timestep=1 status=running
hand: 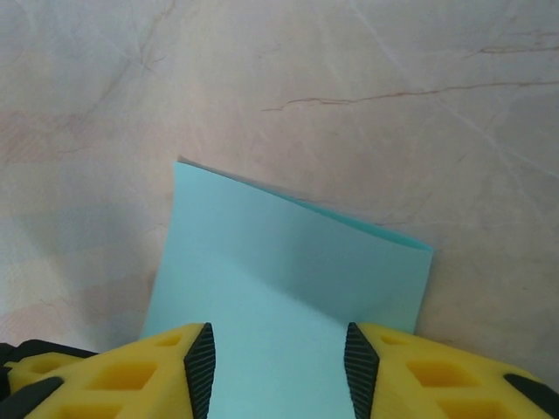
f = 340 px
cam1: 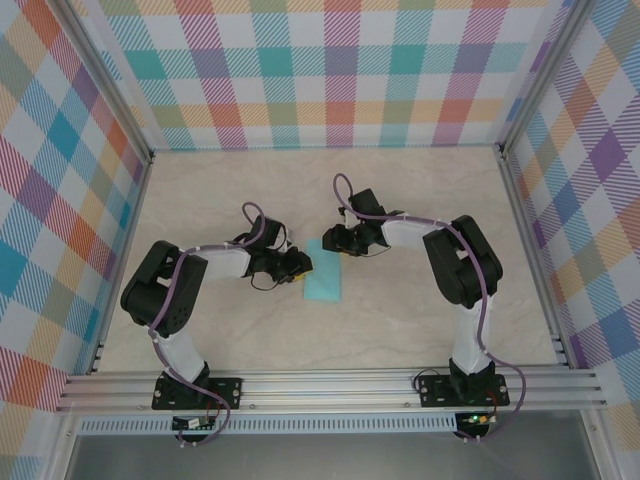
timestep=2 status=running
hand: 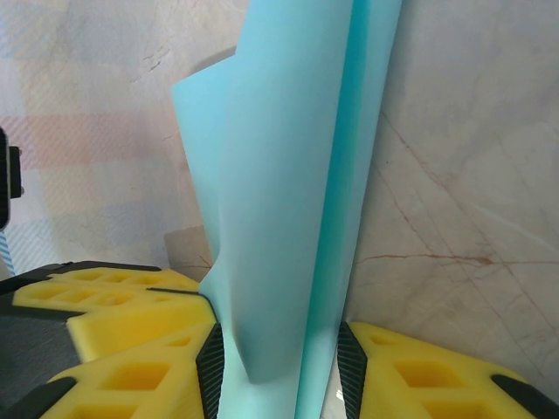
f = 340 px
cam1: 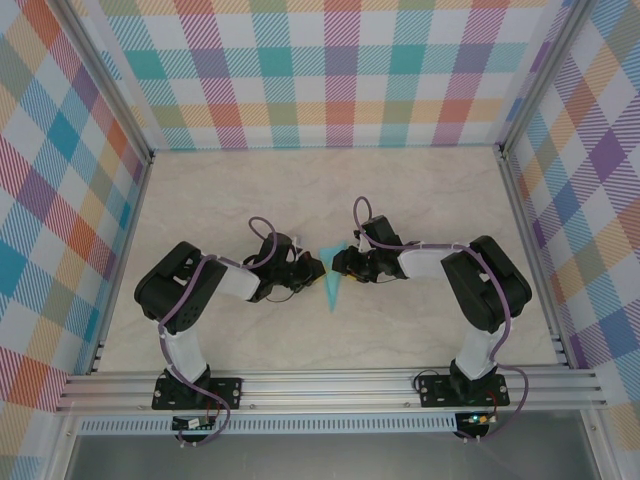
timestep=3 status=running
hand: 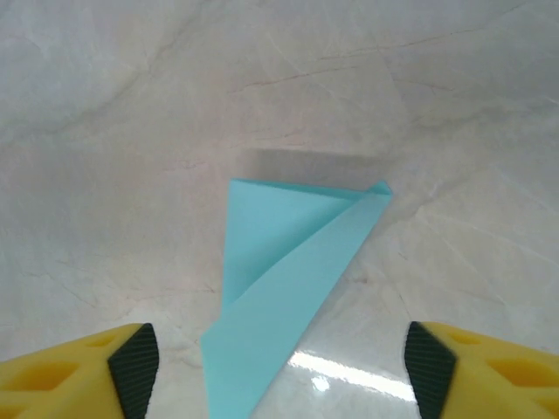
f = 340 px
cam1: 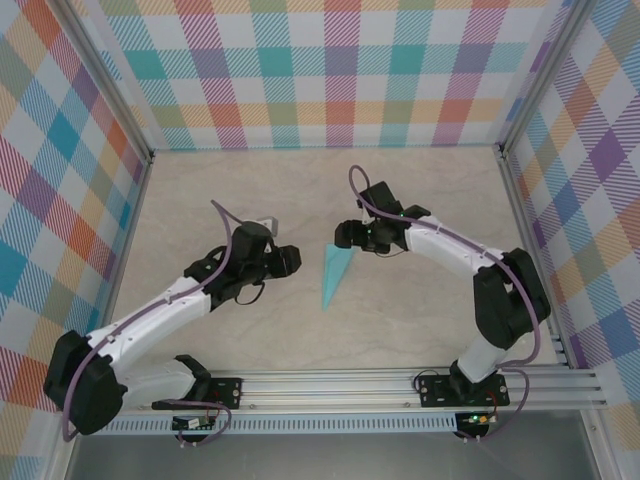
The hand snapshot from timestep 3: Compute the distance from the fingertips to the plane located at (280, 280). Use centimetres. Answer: About 9.3 centimeters.
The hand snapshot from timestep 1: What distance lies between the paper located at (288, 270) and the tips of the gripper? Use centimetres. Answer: About 2.0 centimeters.
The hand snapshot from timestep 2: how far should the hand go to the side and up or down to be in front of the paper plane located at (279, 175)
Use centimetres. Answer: Left by 0.0 centimeters, up by 4.5 centimeters.
